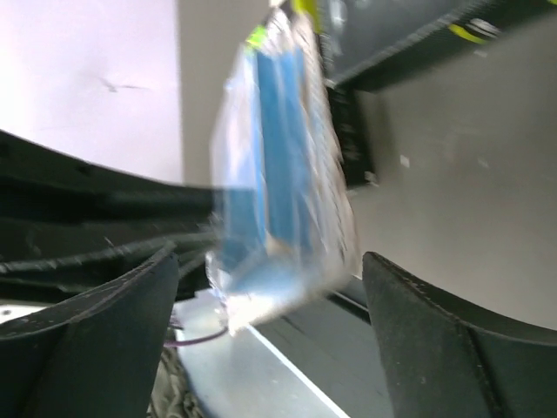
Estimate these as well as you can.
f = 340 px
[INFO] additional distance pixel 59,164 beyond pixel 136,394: 52 millimetres
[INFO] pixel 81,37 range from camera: 652 millimetres
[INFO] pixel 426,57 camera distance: 233 millimetres
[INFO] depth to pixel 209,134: 600 millimetres
